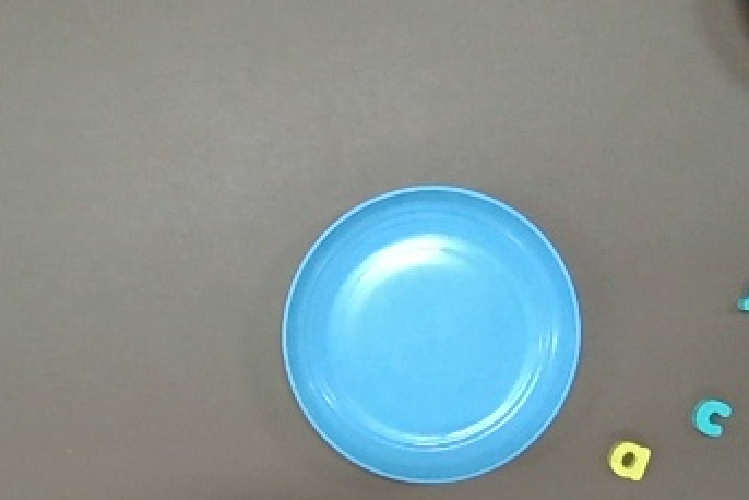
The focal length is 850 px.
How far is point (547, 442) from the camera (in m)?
0.589
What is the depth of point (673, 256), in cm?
57.7
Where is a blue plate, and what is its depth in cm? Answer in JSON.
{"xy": [433, 332], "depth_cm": 57.8}
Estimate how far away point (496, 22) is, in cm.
56.5
